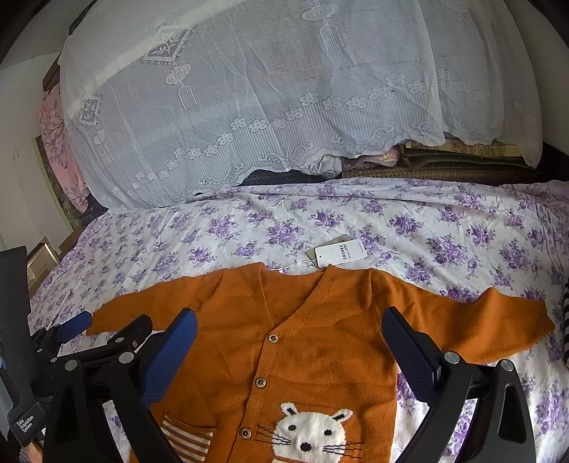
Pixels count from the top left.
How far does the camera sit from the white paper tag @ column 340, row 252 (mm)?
383mm.

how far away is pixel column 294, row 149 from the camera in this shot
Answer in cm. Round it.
It's 62cm away.

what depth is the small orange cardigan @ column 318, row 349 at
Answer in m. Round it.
0.24m from the camera.

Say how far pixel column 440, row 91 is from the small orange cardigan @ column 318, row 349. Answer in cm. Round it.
About 61cm, straight-line.

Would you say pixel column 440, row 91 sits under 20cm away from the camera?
No

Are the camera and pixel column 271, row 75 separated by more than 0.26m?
Yes

